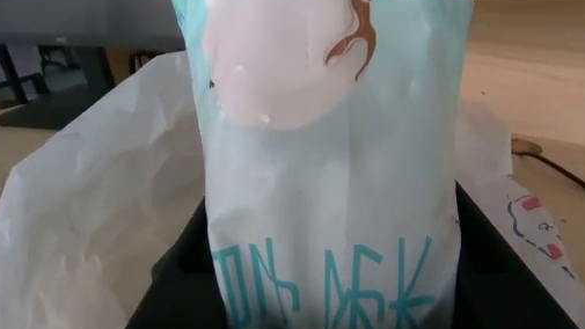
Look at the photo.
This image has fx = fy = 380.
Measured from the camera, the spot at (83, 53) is twenty-five inches away.
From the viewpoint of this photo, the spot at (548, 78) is fifteen inches away.
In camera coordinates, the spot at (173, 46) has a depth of twenty-one inches.
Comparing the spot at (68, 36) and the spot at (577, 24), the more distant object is the spot at (68, 36).
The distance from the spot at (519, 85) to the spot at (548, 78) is one inch.
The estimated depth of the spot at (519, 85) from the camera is sixteen inches.
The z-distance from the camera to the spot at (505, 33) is sixteen inches.
